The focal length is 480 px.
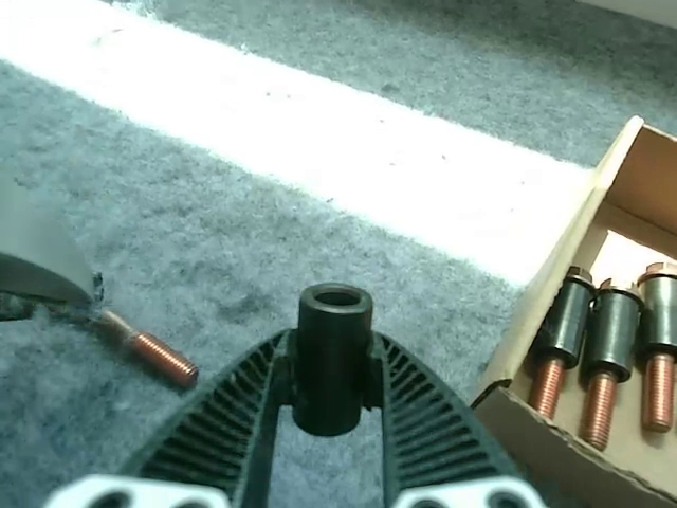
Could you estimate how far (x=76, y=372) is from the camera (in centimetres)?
18.8

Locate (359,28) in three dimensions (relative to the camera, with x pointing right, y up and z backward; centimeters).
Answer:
(0.6, 15.8, -33.4)

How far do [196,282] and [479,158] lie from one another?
0.548ft

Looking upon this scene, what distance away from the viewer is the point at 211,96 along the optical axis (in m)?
0.28

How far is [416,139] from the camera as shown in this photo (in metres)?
0.28

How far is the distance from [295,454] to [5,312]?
0.12 meters

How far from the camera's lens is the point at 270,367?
110 millimetres

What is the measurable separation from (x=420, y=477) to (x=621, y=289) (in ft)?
0.53

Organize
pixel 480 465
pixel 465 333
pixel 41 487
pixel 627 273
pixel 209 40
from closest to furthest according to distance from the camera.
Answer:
pixel 480 465 → pixel 41 487 → pixel 465 333 → pixel 627 273 → pixel 209 40

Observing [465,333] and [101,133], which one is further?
[101,133]

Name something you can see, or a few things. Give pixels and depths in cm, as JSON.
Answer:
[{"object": "box", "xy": [635, 170], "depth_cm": 23.5}, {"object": "black sleeve", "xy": [335, 355], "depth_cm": 11.7}]

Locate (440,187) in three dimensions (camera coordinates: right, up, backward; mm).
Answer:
(48, 36, -255)

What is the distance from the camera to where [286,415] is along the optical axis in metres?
0.18

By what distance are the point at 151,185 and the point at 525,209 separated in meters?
0.19

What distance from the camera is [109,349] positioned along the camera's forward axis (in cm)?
19.4

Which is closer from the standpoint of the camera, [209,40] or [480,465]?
[480,465]

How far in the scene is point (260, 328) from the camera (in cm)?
20.3

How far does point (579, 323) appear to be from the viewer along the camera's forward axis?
19.6 cm
